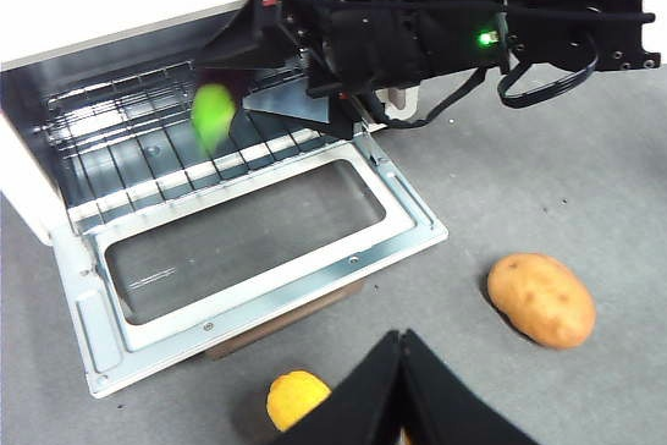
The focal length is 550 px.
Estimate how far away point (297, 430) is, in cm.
8.5
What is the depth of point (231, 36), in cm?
37.0
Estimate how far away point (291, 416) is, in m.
0.39
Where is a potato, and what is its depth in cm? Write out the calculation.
Location: (544, 300)
Opposite edges: (502, 257), (585, 340)
Size in the image = sqrt((585 - 502)^2 + (340 - 257)^2) = 117 px
Actual size: about 9.2 cm
Distance = focal length * actual size / size in the image = 550 * 9.2 / 117 = 43.2 cm
